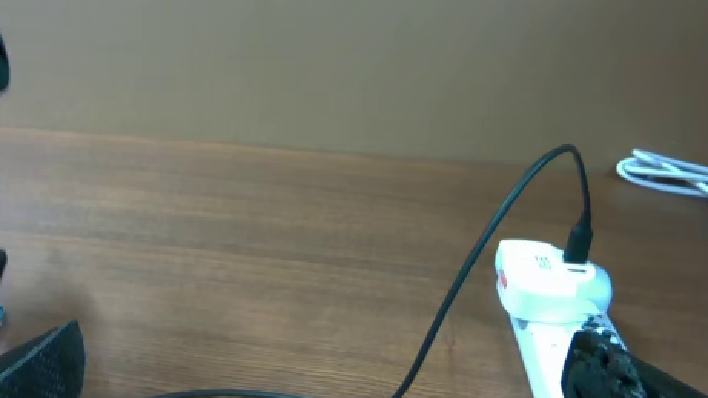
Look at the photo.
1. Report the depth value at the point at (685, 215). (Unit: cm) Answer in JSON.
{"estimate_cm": 55.1}
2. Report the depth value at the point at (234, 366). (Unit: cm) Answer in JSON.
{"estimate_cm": 32.3}
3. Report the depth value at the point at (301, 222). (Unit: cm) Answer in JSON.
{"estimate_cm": 48.3}
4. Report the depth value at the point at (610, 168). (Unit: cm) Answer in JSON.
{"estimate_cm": 63.9}
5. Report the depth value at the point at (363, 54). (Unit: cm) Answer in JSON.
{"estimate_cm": 57.8}
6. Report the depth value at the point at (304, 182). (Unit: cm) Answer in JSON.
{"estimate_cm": 55.6}
